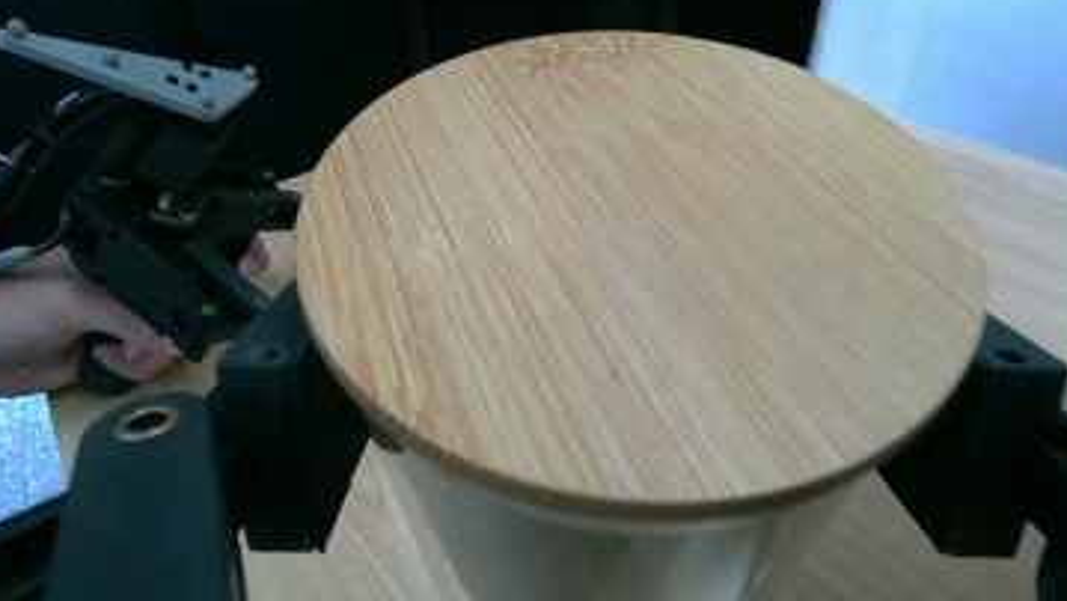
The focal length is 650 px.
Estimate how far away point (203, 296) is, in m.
0.251
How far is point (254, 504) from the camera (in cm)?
7.4
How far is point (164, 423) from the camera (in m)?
0.066
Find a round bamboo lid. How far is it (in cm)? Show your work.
Position in the image: (640, 266)
Edges: (298, 275), (985, 275)
Size in the image = 985 - 298 = 687 px
Physical size ≈ 7.2 cm
Distance = focal length * physical size / size in the image = 650 * 7.2 / 687 = 6.8 cm
